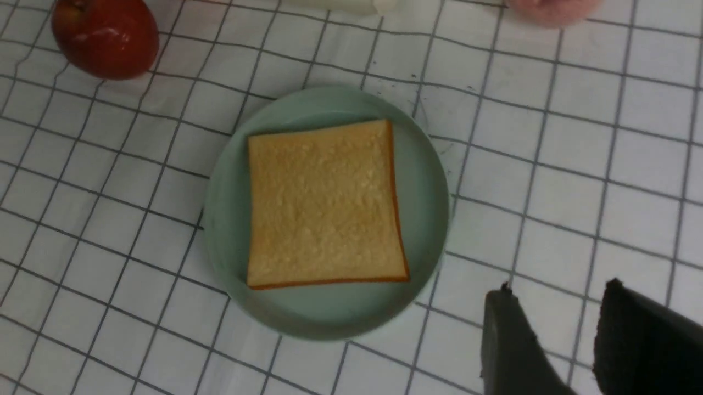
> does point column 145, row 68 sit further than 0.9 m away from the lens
No.
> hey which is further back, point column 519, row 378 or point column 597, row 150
Point column 597, row 150.
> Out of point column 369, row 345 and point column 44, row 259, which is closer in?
Point column 369, row 345.
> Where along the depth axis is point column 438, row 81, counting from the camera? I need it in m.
Approx. 0.411 m.
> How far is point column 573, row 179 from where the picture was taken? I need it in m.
Approx. 0.366 m.
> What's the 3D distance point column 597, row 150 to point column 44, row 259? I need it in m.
Approx. 0.451 m.
